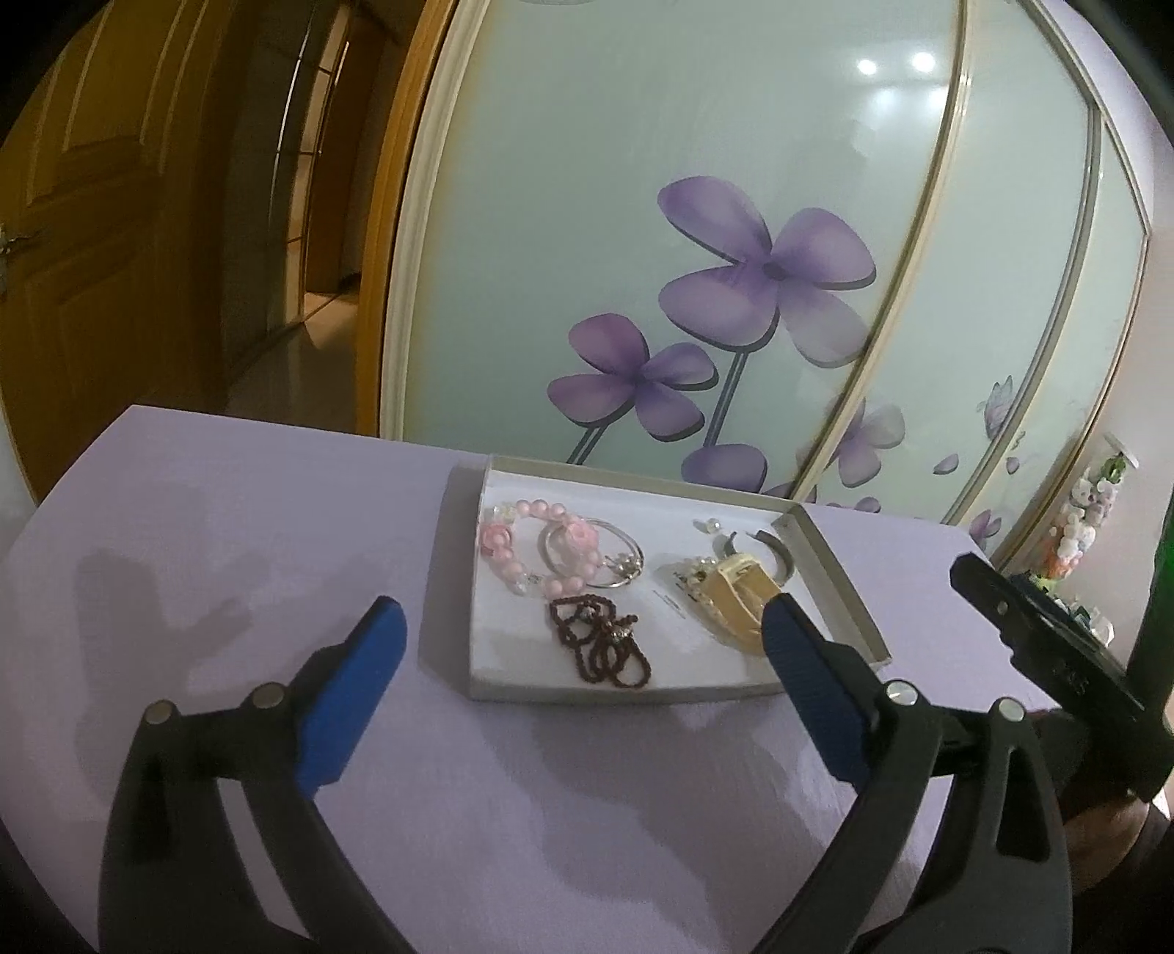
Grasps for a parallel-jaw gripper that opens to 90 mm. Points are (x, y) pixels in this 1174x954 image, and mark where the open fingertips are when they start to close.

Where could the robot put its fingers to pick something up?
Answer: [[624, 729], [630, 682]]

